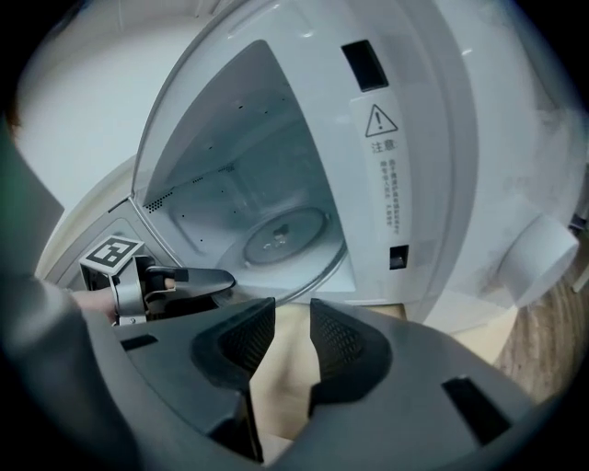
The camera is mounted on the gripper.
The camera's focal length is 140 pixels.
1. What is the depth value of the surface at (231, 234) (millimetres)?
341
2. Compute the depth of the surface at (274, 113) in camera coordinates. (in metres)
0.188
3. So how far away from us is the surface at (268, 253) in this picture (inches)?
8.9
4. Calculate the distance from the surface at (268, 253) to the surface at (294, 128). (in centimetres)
26.0
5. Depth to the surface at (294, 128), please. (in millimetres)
255
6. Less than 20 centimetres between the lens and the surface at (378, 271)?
Yes
